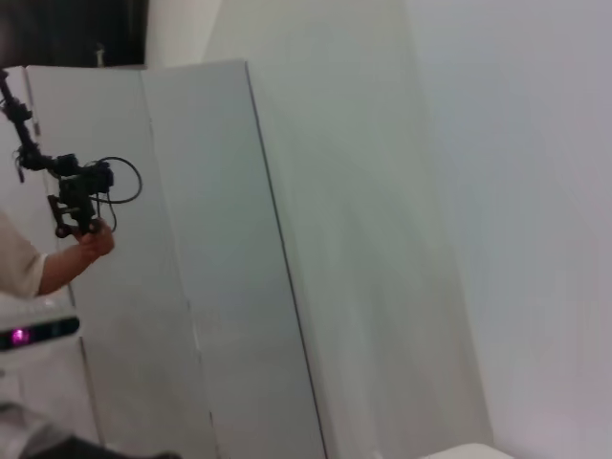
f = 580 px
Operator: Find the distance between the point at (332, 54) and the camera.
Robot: 119 cm
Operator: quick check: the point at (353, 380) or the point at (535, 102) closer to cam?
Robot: the point at (535, 102)
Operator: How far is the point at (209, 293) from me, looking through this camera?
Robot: 167 cm
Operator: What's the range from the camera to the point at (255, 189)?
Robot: 167 cm
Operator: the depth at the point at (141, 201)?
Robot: 160 cm
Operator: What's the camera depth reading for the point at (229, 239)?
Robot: 166 cm
